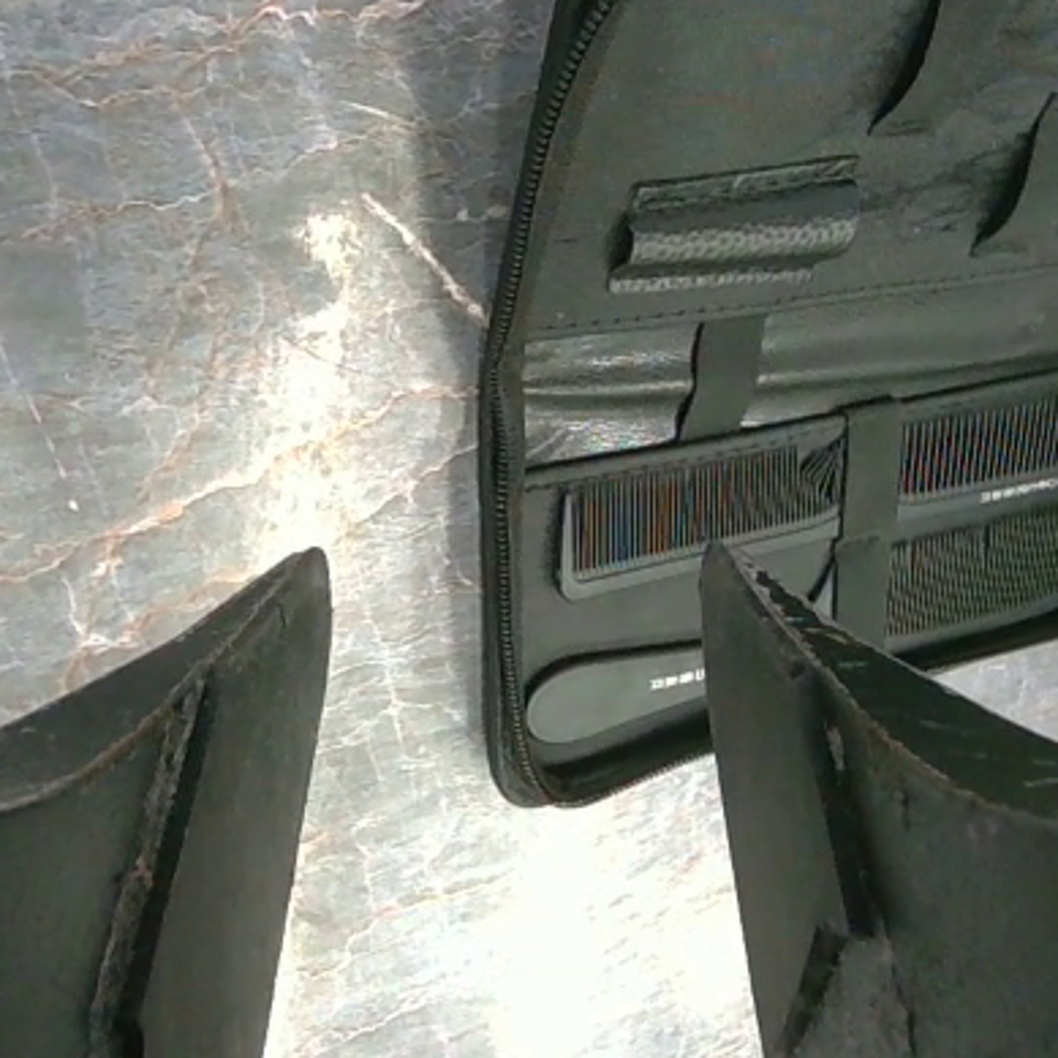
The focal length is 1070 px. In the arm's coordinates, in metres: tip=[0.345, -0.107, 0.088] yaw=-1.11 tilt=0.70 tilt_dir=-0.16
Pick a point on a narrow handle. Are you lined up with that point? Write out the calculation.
Narrow handle: at (662, 686)
Where the gripper would land if lowered vertically: (346, 419)
Gap right in the picture ≈ 0.075 m
Gap up in the picture ≈ -0.078 m
Picture right, in the arm's axes = (cos(yaw), sin(yaw)) = (cos(-1.11), sin(-1.11)) = (0.445, -0.896)
Picture up, in the arm's axes = (-sin(yaw), cos(yaw)) = (0.896, 0.445)
Move = gap right × picture right + gap up × picture up = 0.075 × (0.445, -0.896) + (-0.078) × (0.896, 0.445) = (-0.037, -0.102) m
Target = tip + move = (0.345, -0.107) + (-0.037, -0.102) = (0.308, -0.209) m
Distance to move = √((-0.037)² + (-0.102)²) = 0.109 m
Lined up (within 0.02 m)? 0.109 ≥ 0.02, so no
